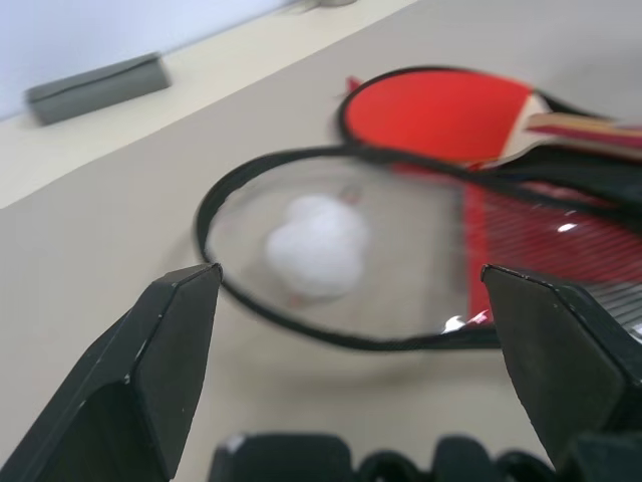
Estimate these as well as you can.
camera distance: the point at (177,376) less than the point at (92,98)? Write 1 for yes and 0 for no.
1
depth of the point at (75,76)
In cm, please.
~46.9 centimetres
Note to self: check how much farther the point at (514,286) is from the camera than the point at (159,316). In cm, please.
~2.1 centimetres
How far back from the lens is the point at (526,299)? In cm, please.
~8.3 centimetres
